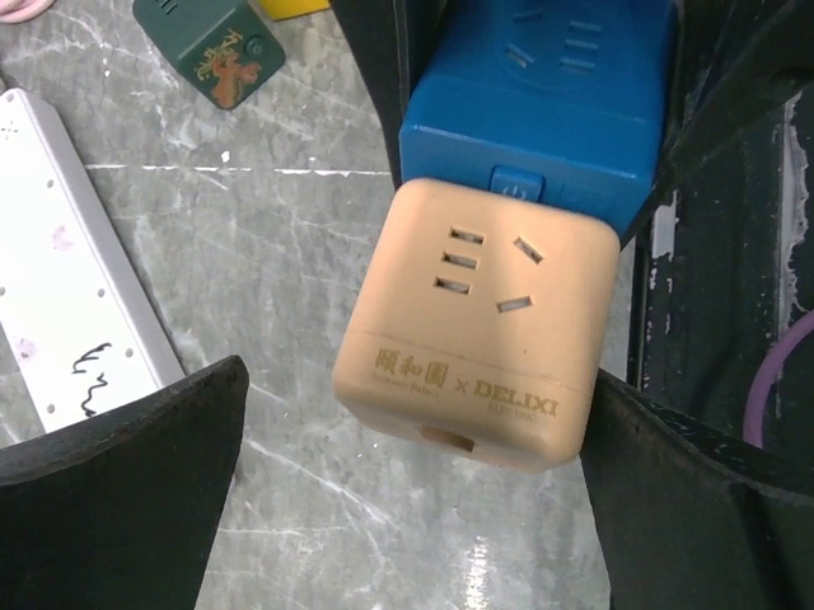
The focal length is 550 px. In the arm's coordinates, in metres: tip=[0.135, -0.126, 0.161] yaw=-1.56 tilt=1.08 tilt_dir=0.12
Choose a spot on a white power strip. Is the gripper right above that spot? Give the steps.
White power strip: at (90, 348)
Where the gripper would land: (409, 372)
Offset right in the picture ~ -0.222 m
Offset up in the picture ~ 0.022 m
Picture right, in the arm's axes = (cos(yaw), sin(yaw)) = (cos(-1.56), sin(-1.56)) = (0.011, -1.000)
Picture up, in the arm's axes = (-sin(yaw), cos(yaw)) = (1.000, 0.011)
Move = offset right * picture right + offset up * picture up = -0.222 * (0.011, -1.000) + 0.022 * (1.000, 0.011) = (0.020, 0.222) m
Target = tip + move = (0.135, -0.126) + (0.020, 0.222) = (0.155, 0.096) m
Length of the move = sqrt(0.020**2 + 0.222**2) = 0.223 m
Lined up (within 0.02 m)? 0.223 >= 0.02, so no
